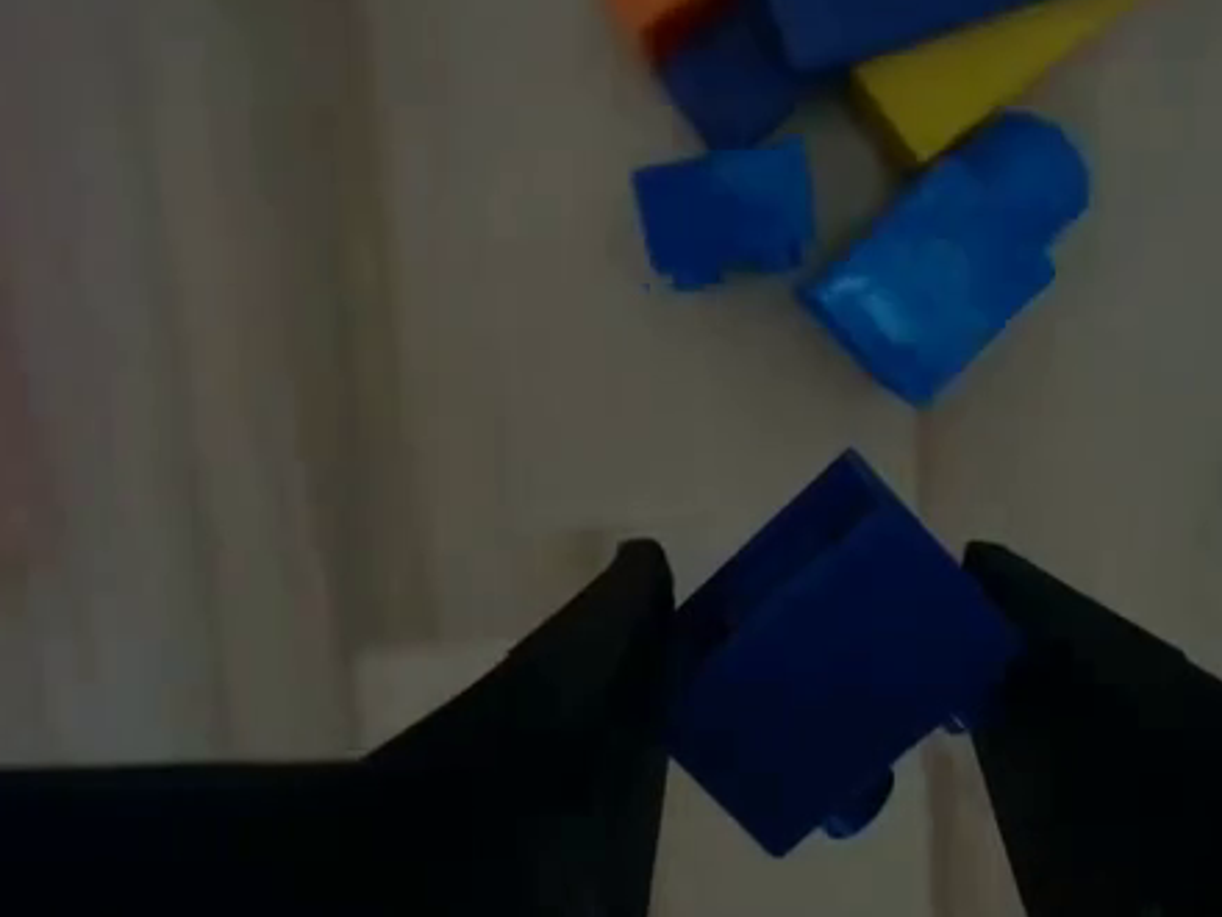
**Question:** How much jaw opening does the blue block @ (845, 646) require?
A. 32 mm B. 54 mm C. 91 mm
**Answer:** A.

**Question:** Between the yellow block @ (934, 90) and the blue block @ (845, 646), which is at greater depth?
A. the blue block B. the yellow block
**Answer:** B.

